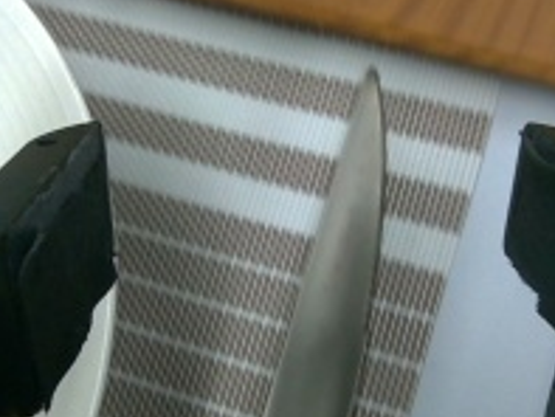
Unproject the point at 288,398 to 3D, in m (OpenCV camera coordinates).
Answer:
(0.003, 0.049, 0.159)

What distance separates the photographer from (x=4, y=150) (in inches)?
6.02

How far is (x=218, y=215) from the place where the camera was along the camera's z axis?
0.558 feet

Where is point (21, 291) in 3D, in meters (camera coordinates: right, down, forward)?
(-0.030, 0.010, 0.072)

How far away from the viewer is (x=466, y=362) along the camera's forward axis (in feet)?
0.521

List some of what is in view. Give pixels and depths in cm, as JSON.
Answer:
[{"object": "knife", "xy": [319, 314], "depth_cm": 16.1}, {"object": "striped mat", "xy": [235, 198], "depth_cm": 17.0}]

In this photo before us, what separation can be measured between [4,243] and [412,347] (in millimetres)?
116

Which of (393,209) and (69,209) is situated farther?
(393,209)

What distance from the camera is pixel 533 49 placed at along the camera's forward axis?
0.552ft

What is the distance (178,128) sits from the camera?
0.175 m

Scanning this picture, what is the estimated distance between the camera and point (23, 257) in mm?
74

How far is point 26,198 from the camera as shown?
0.079m

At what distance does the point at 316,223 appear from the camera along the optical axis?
0.550ft

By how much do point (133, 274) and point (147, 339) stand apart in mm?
18

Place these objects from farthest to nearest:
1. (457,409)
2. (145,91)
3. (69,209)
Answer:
(145,91) → (457,409) → (69,209)

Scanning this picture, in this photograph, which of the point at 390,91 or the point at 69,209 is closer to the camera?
the point at 69,209

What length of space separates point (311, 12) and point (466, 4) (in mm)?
44

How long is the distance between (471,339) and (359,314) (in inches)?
1.16
